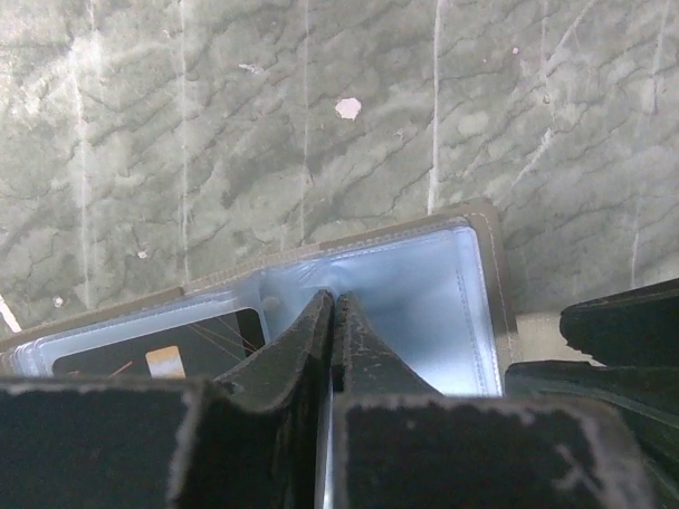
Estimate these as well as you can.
Along the tool's pointing axis, how far past the tip is the card holder @ <421, 269> in inches? Return JSON. -> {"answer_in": 0.4}
The black VIP credit card @ <201, 347>, relative to the gripper: left side or right side? Return JSON. -> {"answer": "left"}
Give the horizontal offset in the image from the fingertips to the card holder @ <421, 269>. (in inches) Return JSON. Use signs: + is right. -> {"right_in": 1.1}
